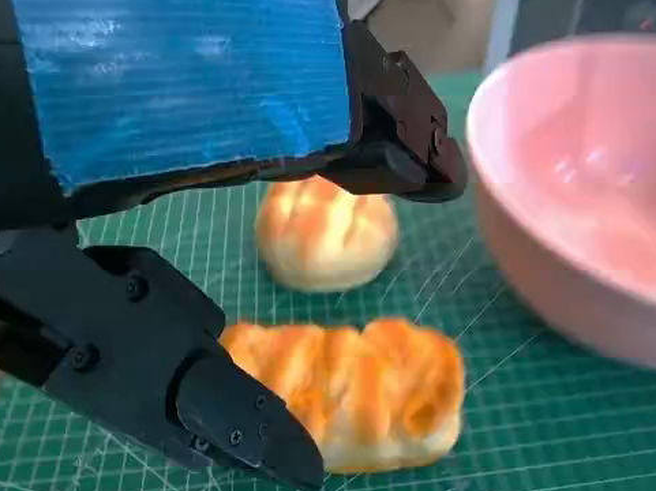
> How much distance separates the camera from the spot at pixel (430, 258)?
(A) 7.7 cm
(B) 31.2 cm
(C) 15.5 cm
B
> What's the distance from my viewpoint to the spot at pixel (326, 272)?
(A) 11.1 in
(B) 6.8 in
A
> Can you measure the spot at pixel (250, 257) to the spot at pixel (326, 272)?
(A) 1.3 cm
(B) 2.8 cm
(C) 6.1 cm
C
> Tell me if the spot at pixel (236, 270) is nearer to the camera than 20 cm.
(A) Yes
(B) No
B
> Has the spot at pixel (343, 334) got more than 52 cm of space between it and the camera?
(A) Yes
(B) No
B
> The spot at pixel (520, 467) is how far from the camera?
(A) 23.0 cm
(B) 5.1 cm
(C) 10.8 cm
A
